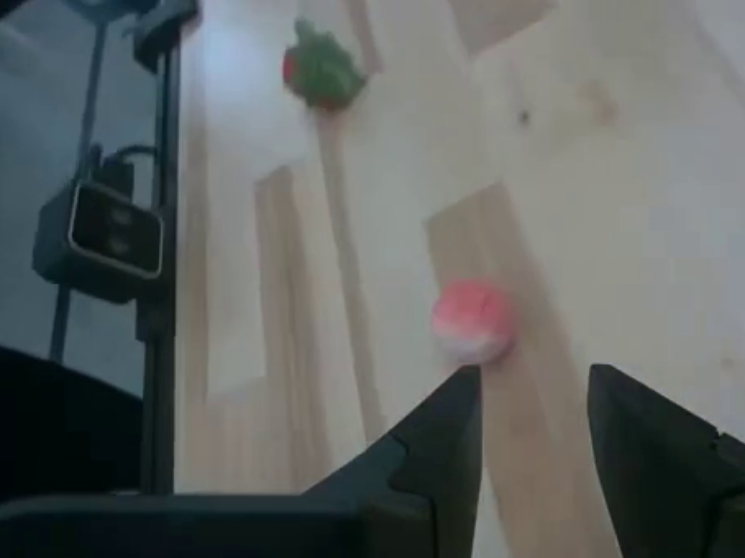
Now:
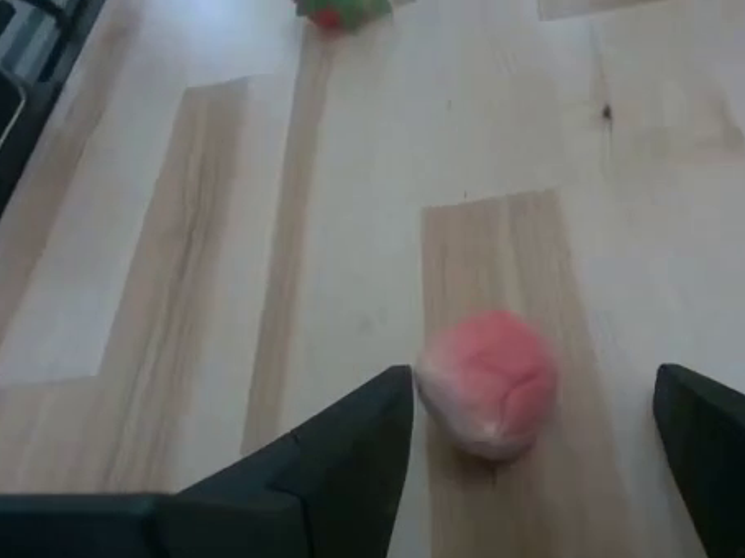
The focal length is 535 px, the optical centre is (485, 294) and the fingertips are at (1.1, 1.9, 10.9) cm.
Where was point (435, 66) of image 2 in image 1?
[406, 115]
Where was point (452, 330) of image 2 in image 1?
[454, 295]
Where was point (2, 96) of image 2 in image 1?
[151, 226]
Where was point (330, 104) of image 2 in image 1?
[347, 165]
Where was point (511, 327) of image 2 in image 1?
[492, 287]
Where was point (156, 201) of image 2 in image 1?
[261, 263]
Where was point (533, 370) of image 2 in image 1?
[507, 308]
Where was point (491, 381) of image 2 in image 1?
[477, 318]
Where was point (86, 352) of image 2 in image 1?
[254, 361]
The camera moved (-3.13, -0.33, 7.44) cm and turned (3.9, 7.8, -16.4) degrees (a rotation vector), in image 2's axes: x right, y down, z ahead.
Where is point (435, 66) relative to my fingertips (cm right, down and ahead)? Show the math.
In image 1: (406, 115)
Lens distortion: small
Corrected for the turn = (406, 115) rotated by (-3.9, -7.8, 16.4) degrees = (383, 125)
Shift in y = 125 - 66 = 59 px
Pixels from centre = 125 - 294 = -169 px
Depth = (focal length * move down - pixels from centre * move ahead) / shift = (535 * (-0.33) - (-169) * 7.44) / 59 = (-176.55 - (-1257.36)) / 59 = 1080.81 / 59 = 18.3 cm
Right of the camera = (x - centre x) * depth / focal length = (435 - 485) * 18.3 / 535 = -1.7 cm
Down from the camera = (y - centre y) * depth / focal length = (66 - 294) * 18.3 / 535 = -7.8 cm
From the fingertips = (right, down, depth) - fingertips = (-1.7, -7.8, 18.3) - (1.1, 1.9, 10.9) = (-2.8, -9.7, 7.4) cm
Would closing now pinch that exact spot? no
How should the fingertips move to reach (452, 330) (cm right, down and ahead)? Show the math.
In image 1: (454, 295)
Lens distortion: small
Corrected for the turn = (454, 295) rotated by (-3.9, -7.8, 16.4) degrees = (376, 312)
Shift in x = 376 - 452 = -76 px
Pixels from centre = 376 - 485 = -109 px
Depth = (focal length * move right - pixels from centre * move ahead) / shift = (535 * (-3.13) - (-109) * 7.44) / (-76) = (-1674.55 - (-810.96)) / (-76) = -863.59 / (-76) = 11.4 cm
Right of the camera = (x - centre x) * depth / focal length = (452 - 485) * 11.4 / 535 = -0.7 cm
Down from the camera = (y - centre y) * depth / focal length = (330 - 294) * 11.4 / 535 = 0.8 cm
From the fingertips = (right, down, depth) - fingertips = (-0.7, 0.8, 11.4) - (1.1, 1.9, 10.9) = (-1.8, -1.1, 0.5) cm
Would closing now pinch that exact spot? maybe
